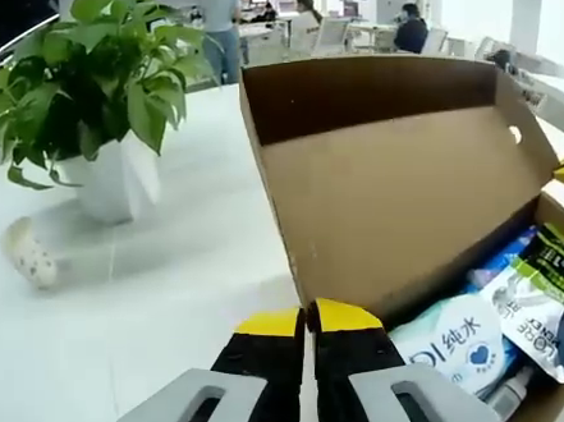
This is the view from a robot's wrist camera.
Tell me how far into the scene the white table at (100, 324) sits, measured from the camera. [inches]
Looking through the camera, the white table at (100, 324) is about 9.2 in away.
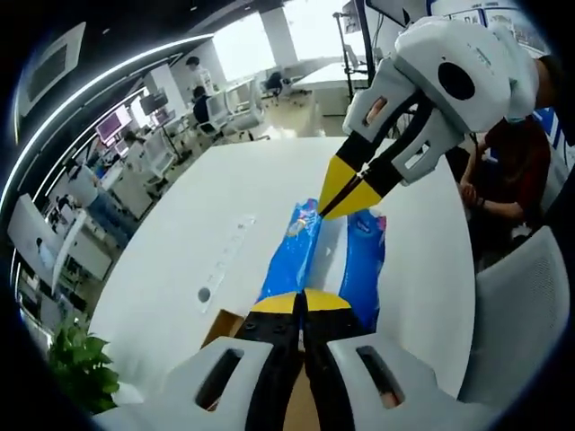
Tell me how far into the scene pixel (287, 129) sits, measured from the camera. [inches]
Looking through the camera, pixel (287, 129) is about 110.7 in away.
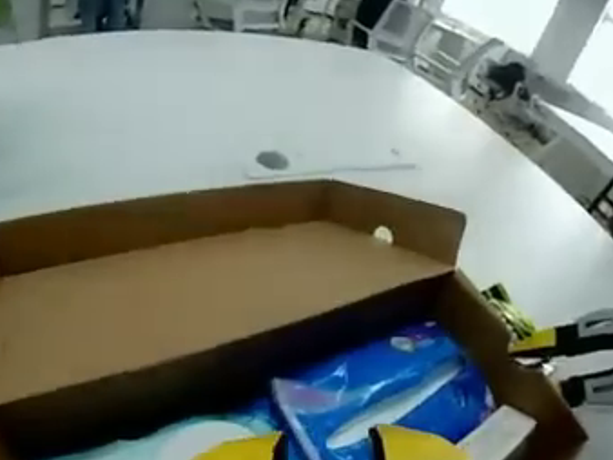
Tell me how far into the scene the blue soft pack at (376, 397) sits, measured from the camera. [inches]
Looking through the camera, the blue soft pack at (376, 397) is about 7.6 in away.
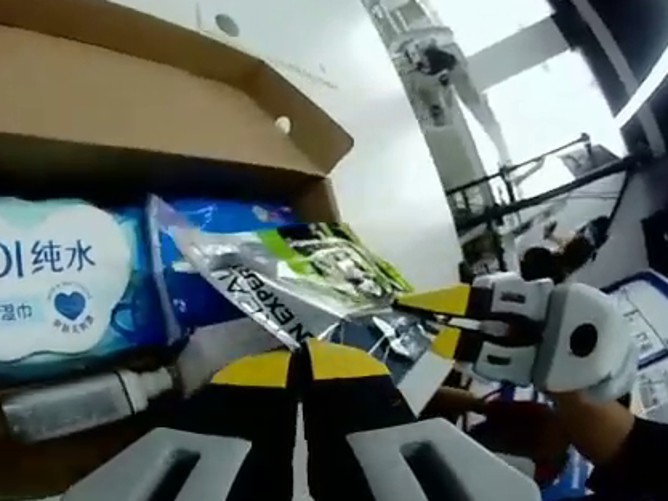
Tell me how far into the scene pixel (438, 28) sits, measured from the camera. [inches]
Looking through the camera, pixel (438, 28) is about 79.5 in away.
